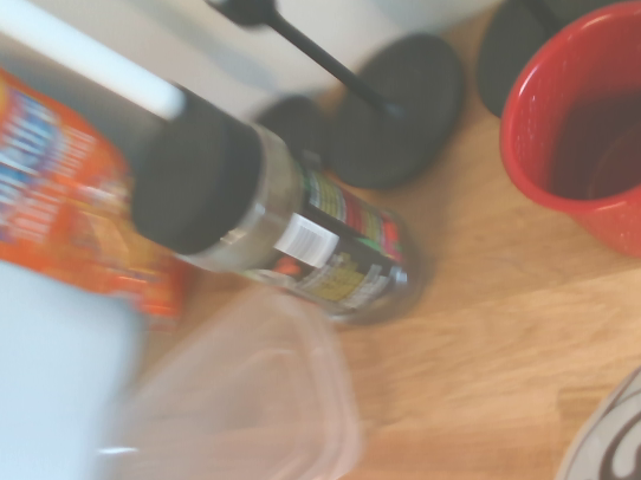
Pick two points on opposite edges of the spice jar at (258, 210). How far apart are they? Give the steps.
True size ~ 16.3 cm
Opposite edges: (148, 156), (420, 291)
Apparent size = sqrt((420 - 148)**2 + (291 - 156)**2) = 304 px
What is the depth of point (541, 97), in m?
0.329
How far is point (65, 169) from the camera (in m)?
0.527
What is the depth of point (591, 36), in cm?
31.4
